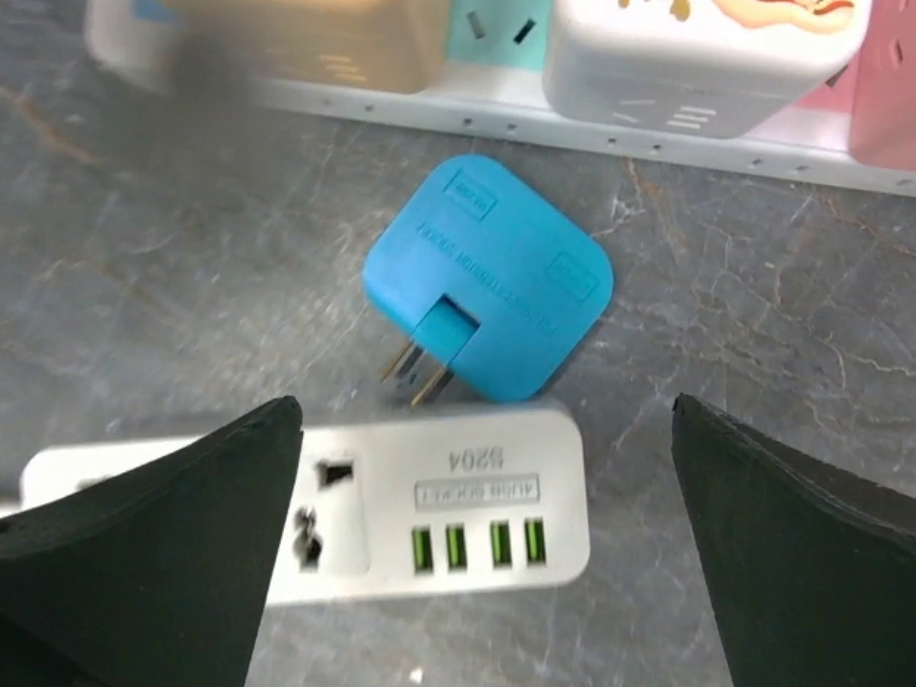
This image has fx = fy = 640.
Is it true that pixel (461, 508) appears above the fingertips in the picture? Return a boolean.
False.

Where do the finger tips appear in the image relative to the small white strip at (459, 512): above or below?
The finger tips appear above the small white strip at (459, 512) in the image.

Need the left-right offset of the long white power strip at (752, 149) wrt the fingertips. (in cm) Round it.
I'd say 7 cm right.

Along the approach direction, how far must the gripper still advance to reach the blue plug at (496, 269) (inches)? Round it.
Looks like 2 in.

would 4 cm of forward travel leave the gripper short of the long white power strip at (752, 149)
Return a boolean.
True

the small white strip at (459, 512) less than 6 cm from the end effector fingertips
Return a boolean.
True

